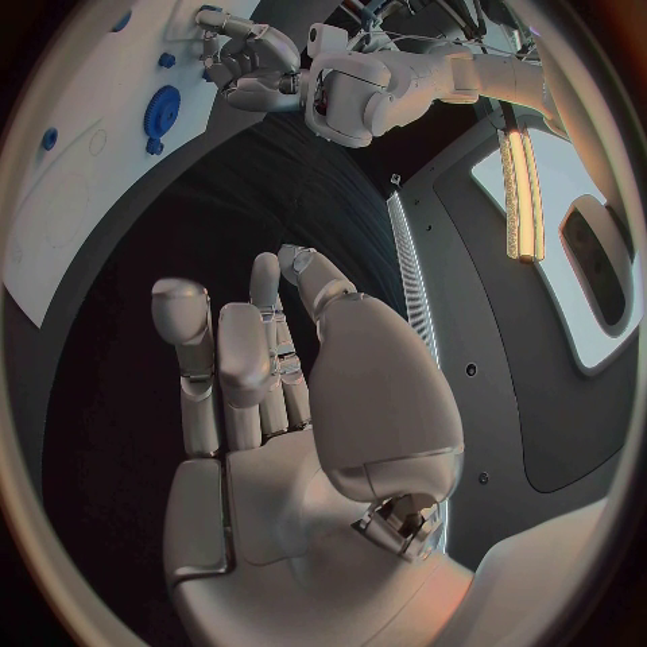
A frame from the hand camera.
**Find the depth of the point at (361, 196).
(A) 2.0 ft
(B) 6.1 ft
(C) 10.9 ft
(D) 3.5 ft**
B

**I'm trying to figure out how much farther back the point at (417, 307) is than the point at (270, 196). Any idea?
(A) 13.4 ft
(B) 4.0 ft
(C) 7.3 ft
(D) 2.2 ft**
D

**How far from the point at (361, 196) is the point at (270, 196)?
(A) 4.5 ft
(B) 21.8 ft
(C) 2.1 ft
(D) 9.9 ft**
A

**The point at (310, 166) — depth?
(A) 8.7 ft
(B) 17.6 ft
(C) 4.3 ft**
C

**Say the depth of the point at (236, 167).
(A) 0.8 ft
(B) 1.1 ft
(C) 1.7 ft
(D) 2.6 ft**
D

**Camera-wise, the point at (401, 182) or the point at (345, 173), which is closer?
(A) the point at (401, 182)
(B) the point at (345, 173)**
B

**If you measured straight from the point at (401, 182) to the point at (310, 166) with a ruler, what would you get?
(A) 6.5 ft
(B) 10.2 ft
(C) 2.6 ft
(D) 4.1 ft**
A

